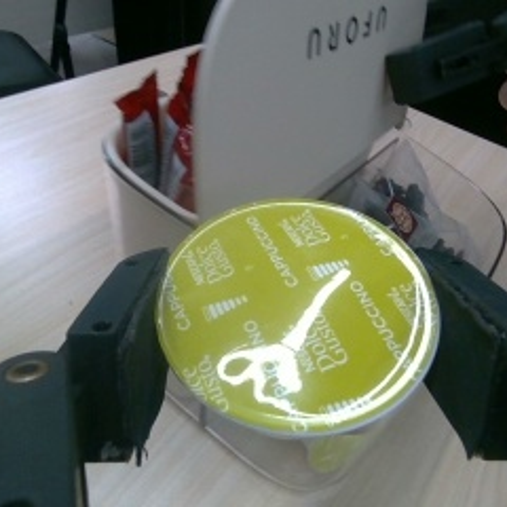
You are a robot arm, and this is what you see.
Operator: Looking at the lid seen at (296, 320), how wide is it? Answer in a sentence.
Robot: I'd put it at 2.0 inches.
Operator: Checking: how far is the lid seen at (296, 320) from my camera right now? Tell me briefly.
Robot: Roughly 3.2 inches.
